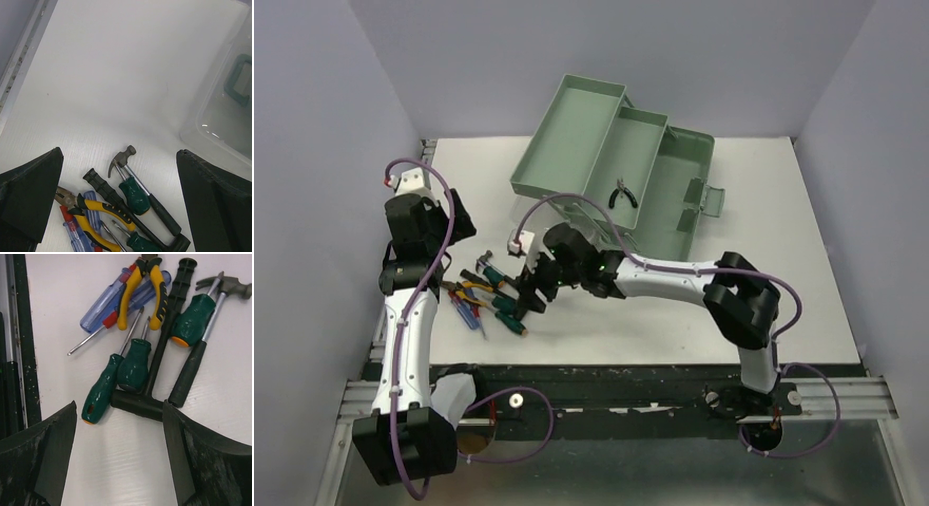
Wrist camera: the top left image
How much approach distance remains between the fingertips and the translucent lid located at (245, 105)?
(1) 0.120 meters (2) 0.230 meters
(2) 0.230 meters
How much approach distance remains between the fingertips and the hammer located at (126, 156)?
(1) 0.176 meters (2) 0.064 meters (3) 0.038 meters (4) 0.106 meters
(4) 0.106 meters
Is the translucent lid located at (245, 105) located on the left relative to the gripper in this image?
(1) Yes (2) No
(2) No
